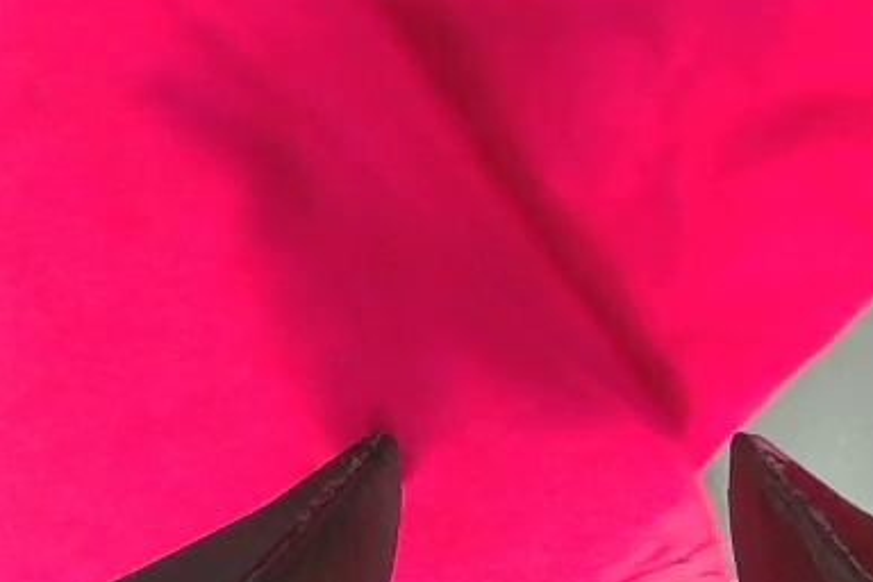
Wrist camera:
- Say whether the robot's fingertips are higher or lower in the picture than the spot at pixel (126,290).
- The robot's fingertips are lower in the picture.
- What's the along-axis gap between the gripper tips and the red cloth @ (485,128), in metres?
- Roughly 0.029 m ahead of the tips.
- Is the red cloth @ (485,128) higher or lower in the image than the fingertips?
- The red cloth @ (485,128) is higher in the image.
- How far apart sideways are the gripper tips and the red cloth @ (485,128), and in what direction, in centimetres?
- 1.2 cm left.
